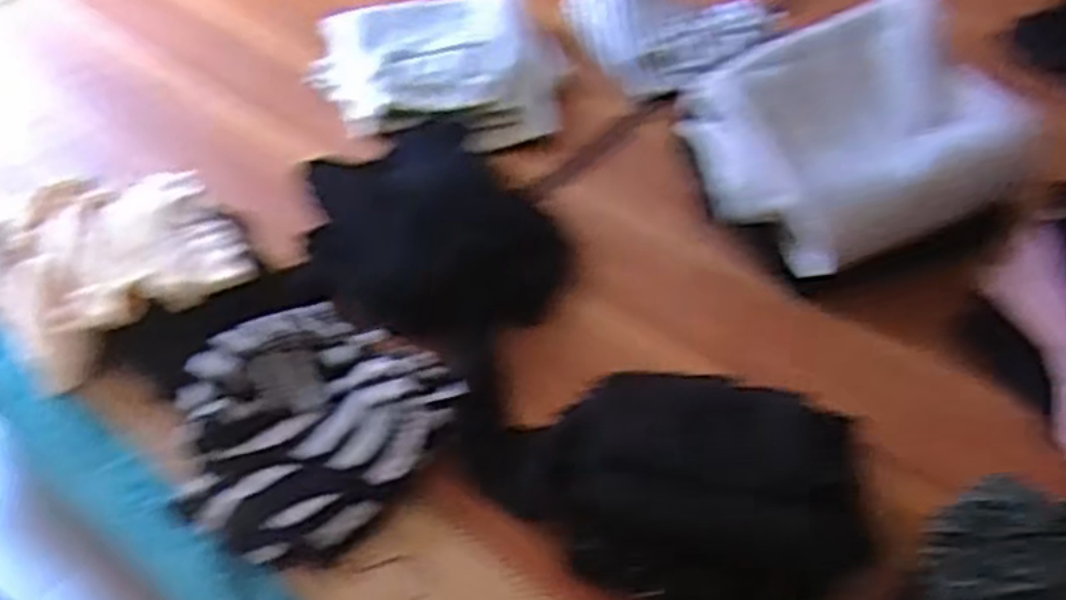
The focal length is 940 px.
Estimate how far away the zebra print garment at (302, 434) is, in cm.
75.1
